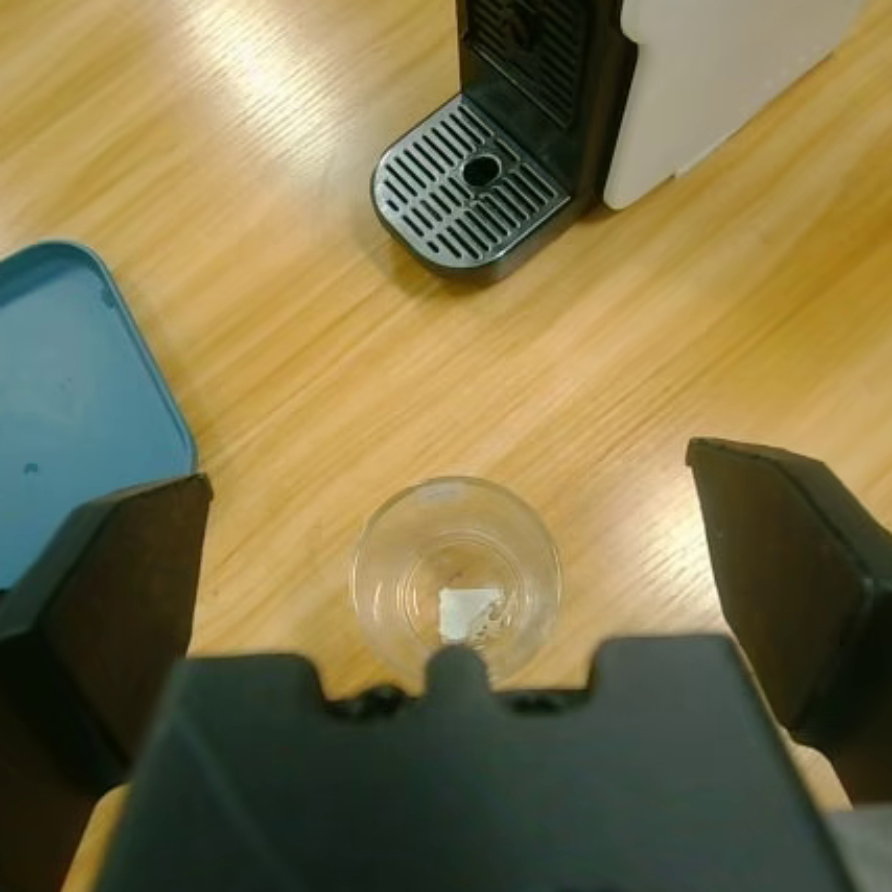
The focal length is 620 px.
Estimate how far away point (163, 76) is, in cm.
35.8
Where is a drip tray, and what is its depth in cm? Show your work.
Location: (460, 191)
Edges: (411, 248), (513, 140)
Span in the image = sqrt((513 - 411)^2 + (248 - 140)^2) = 149 px
Actual span ≈ 7.5 cm
Depth = focal length * actual span / span in the image = 620 * 7.5 / 149 = 31.2 cm
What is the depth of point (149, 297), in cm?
32.7
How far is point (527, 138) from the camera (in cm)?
29.6
